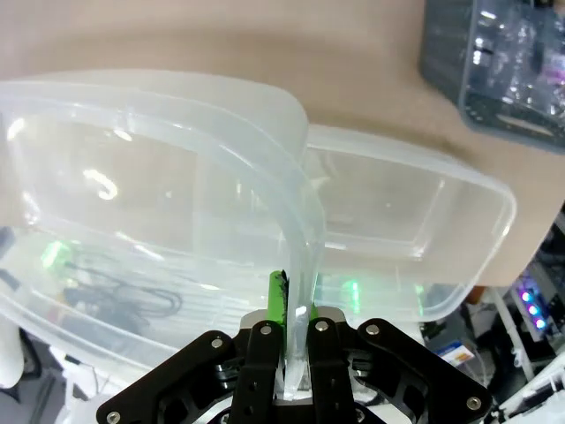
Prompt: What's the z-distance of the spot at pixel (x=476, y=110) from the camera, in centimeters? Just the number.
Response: 24

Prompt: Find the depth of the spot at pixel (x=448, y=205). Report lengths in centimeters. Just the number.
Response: 39

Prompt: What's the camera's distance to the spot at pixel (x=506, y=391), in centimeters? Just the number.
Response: 125

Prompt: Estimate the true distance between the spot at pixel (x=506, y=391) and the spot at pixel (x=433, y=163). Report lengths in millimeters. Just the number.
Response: 1768

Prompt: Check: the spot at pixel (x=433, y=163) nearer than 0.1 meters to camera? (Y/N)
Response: N

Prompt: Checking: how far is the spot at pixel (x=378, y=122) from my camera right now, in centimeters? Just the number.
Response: 33

